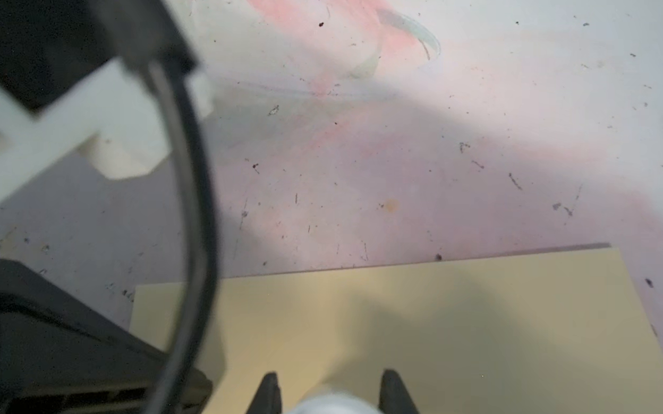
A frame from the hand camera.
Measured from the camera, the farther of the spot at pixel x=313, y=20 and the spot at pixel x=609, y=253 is the spot at pixel x=313, y=20.
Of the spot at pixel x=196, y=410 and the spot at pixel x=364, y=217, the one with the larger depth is the spot at pixel x=364, y=217.
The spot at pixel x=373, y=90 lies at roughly 21.3 cm from the camera.
